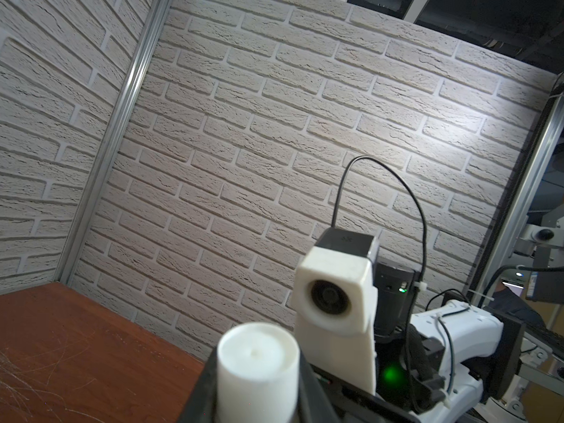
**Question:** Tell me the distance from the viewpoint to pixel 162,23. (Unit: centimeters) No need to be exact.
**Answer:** 67 centimeters

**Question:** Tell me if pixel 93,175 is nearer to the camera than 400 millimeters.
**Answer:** Nope

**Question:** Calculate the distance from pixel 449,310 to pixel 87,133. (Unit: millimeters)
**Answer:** 861 millimeters

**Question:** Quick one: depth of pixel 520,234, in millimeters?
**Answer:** 608 millimeters

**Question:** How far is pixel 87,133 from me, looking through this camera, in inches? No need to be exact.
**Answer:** 23 inches

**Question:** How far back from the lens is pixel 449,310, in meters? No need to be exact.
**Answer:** 0.39 meters

